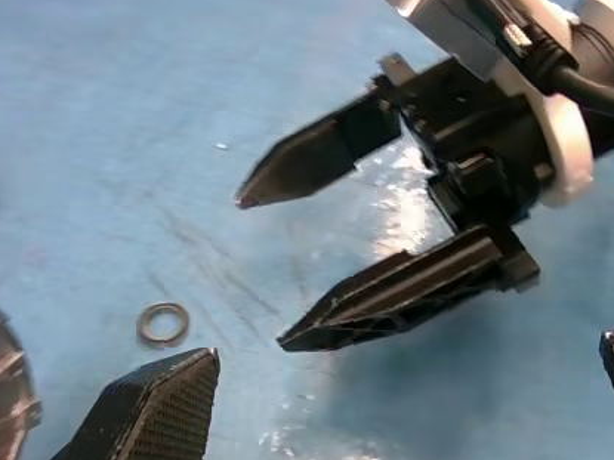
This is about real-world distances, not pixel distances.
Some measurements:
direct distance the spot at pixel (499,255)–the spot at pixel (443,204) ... 3.3 cm
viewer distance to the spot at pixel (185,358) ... 9.6 cm
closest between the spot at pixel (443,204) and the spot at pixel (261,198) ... the spot at pixel (443,204)
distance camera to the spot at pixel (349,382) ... 22.8 cm
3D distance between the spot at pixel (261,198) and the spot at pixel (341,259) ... 5.8 cm
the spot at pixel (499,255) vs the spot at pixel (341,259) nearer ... the spot at pixel (499,255)
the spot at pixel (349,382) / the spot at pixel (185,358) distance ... 14.3 cm
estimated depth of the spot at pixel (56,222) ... 27.7 cm
